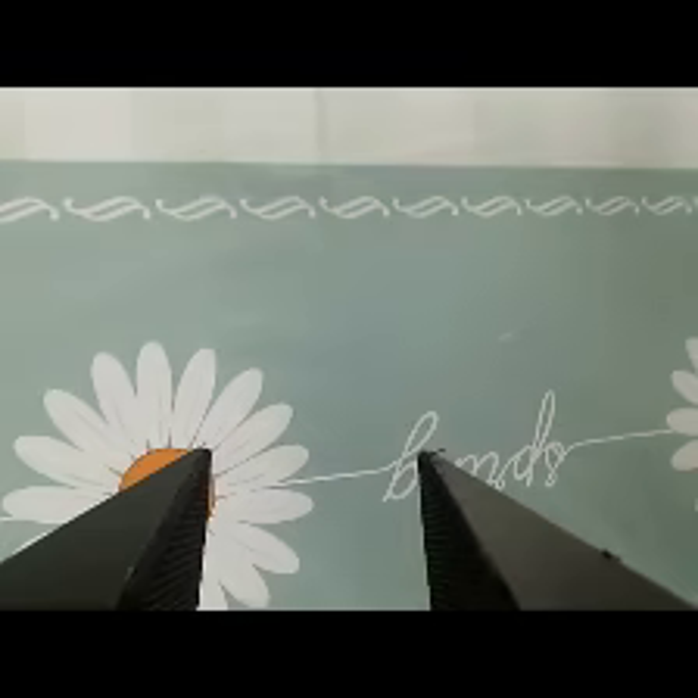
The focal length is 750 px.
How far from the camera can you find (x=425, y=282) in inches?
13.27

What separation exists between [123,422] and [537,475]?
0.192 m

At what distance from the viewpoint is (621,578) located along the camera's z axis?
0.247 feet

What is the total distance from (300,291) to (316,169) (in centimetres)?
5.3

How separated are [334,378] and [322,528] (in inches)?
2.49

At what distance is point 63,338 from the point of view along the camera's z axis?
0.925 feet

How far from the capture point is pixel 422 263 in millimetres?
337

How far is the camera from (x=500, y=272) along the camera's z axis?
35.1cm

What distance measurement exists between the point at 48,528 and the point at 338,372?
0.130m

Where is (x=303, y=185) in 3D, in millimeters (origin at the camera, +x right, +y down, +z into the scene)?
(-9, -75, 318)

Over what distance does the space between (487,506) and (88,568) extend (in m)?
0.048

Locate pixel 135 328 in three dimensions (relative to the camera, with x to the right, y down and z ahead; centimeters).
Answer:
(-7.4, -1.3, 29.1)

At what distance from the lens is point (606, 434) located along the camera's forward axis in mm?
369

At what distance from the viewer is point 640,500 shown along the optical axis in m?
0.375

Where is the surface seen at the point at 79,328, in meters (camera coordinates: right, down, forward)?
(-0.093, -0.012, 0.284)

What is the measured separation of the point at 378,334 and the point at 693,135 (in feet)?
0.695

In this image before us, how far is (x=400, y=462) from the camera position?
329 mm

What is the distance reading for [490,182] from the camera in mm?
351
